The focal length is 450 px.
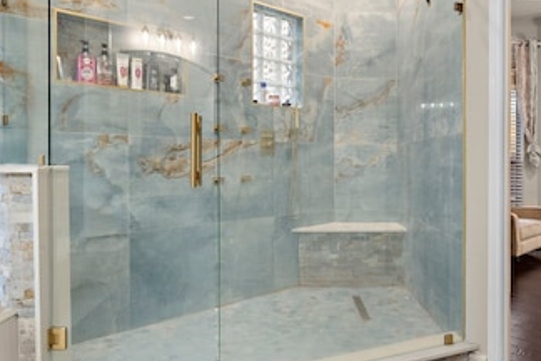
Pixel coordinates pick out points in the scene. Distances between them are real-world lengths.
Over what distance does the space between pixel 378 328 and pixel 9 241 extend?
1.88 metres

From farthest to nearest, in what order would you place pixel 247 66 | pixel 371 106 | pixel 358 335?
pixel 371 106
pixel 247 66
pixel 358 335

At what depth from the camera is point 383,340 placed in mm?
2382

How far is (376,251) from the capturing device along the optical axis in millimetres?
3331

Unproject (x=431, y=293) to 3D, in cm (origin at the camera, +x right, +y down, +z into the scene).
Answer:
(103, 71, 278)

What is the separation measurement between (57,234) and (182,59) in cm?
119

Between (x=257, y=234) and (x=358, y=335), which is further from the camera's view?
(x=257, y=234)

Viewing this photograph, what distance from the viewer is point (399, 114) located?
3.37m

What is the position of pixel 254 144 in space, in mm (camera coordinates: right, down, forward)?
(-86, -234, 2953)

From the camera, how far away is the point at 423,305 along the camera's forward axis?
9.41ft

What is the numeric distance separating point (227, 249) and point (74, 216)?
0.86 meters

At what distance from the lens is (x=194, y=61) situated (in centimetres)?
264

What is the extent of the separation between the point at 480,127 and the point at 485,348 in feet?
3.76

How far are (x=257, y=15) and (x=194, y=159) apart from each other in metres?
1.17

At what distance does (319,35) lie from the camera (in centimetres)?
343

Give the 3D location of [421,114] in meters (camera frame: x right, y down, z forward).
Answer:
(1.05, -0.45, 3.01)

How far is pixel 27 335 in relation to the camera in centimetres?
191

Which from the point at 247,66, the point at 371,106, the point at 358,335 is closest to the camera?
the point at 358,335

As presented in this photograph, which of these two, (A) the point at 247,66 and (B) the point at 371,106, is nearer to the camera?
(A) the point at 247,66

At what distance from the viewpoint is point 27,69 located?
2.42 metres

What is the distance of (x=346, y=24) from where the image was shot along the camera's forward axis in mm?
3527

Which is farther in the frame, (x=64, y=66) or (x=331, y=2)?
(x=331, y=2)

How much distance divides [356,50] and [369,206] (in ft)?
4.02
